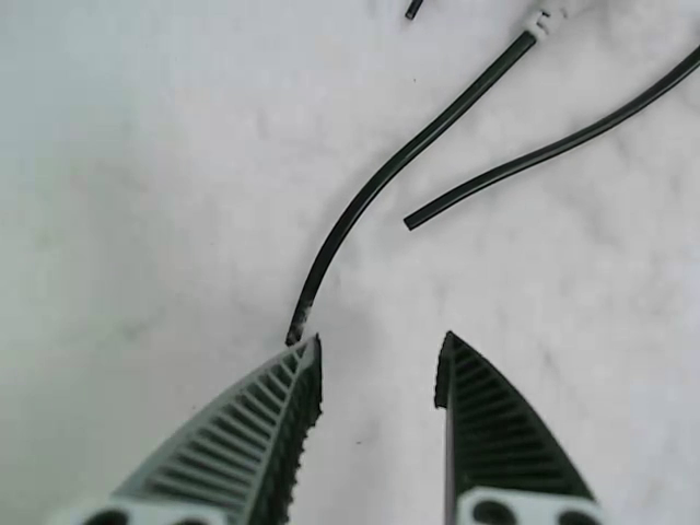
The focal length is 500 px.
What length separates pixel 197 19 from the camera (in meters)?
0.157

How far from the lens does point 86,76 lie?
16.3 cm

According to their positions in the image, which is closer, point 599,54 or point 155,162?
point 599,54

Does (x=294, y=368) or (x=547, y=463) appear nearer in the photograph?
(x=547, y=463)

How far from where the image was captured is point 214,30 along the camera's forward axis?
0.156 m

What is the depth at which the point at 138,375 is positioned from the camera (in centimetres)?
15.7

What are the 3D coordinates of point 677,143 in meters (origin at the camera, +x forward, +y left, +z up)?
(0.133, -0.091, 0.030)

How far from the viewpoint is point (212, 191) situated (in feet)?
0.509

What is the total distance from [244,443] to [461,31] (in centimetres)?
12.3

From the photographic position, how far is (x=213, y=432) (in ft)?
0.318

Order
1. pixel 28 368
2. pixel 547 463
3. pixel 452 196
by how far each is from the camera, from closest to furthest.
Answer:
pixel 547 463 → pixel 452 196 → pixel 28 368

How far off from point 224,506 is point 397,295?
0.079m

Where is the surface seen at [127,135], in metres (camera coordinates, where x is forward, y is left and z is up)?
(0.160, 0.068, 0.039)

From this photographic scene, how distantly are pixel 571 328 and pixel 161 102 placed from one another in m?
0.140

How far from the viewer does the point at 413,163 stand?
14.5 cm

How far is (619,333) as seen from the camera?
0.135 metres

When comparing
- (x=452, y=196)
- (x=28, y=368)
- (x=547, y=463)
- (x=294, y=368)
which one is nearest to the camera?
(x=547, y=463)

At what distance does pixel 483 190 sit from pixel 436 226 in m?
0.016

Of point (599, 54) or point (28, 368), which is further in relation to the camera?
point (28, 368)

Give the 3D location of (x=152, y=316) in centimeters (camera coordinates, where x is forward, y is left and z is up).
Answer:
(15.7, 5.9, -1.9)

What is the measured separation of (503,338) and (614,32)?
0.293ft

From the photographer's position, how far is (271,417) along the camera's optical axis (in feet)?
0.332

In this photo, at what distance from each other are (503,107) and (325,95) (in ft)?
0.169
